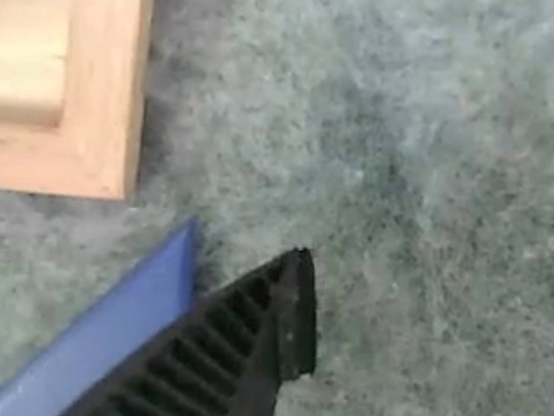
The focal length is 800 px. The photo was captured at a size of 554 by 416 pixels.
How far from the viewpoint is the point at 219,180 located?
135 mm

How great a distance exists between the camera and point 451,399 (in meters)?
0.14

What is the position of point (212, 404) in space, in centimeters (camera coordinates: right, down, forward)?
(-0.8, 2.3, 10.0)

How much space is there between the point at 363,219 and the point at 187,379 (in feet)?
0.15

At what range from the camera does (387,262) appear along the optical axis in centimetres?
13.6

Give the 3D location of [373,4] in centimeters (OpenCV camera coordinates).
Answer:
(1.6, -3.4, 13.1)

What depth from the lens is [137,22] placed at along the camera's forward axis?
12.4 centimetres

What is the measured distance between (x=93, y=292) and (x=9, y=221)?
0.02m

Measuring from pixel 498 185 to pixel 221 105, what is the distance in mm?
48

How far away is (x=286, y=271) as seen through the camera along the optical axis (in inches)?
4.72

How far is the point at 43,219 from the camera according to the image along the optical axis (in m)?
0.14

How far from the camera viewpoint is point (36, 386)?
13.5 cm

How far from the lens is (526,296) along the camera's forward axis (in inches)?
5.37

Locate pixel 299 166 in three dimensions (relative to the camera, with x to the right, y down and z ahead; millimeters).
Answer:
(4, -7, 135)

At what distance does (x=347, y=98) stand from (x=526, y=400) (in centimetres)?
6.0

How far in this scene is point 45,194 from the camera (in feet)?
0.45

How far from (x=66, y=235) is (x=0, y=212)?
1.1cm
